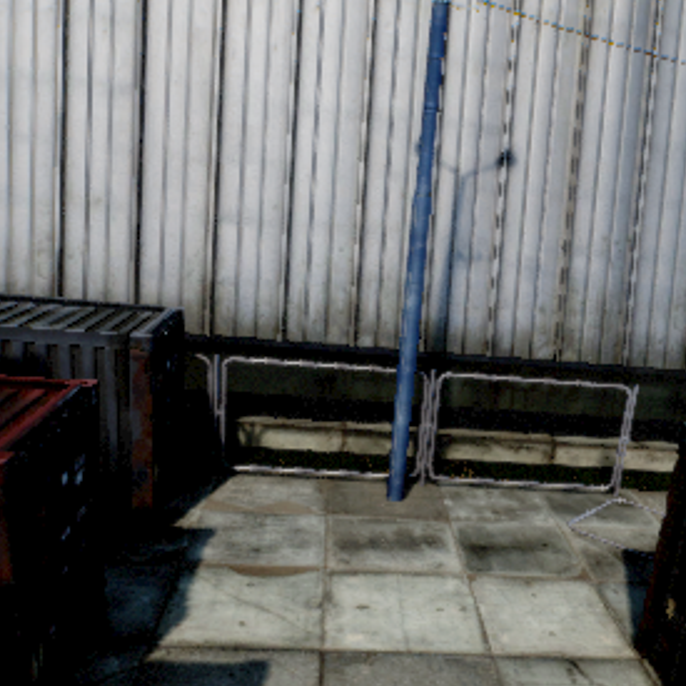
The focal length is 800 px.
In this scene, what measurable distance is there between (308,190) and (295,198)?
0.95 feet

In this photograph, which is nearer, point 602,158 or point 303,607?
point 303,607

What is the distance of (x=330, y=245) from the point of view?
16.7 m

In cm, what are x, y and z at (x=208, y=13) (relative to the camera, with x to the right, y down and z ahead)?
(-247, -613, 1682)

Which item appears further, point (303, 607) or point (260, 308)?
point (260, 308)

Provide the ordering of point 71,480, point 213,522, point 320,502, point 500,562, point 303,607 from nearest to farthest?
point 71,480
point 303,607
point 500,562
point 213,522
point 320,502

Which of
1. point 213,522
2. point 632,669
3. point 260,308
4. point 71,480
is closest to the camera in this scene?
point 71,480

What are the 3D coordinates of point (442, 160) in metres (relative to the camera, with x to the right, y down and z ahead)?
(2.09, -3.56, 16.81)

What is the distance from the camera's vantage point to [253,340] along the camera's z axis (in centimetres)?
1637

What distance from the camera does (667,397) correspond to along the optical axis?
16.8m

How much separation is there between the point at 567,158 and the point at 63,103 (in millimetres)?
9924

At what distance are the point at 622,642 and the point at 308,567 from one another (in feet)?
14.6

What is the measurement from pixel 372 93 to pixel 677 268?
7.24 m

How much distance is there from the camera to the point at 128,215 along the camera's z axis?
16663 millimetres

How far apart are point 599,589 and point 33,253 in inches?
486

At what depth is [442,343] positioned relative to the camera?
657 inches

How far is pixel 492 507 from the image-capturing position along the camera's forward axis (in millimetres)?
13746

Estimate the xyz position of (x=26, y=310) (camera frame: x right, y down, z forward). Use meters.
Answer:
(-4.80, -0.39, 13.01)

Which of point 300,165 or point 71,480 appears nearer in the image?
point 71,480

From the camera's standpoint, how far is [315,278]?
657 inches

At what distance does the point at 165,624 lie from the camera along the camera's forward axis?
952cm

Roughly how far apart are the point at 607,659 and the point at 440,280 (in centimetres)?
923

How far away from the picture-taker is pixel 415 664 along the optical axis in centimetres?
887
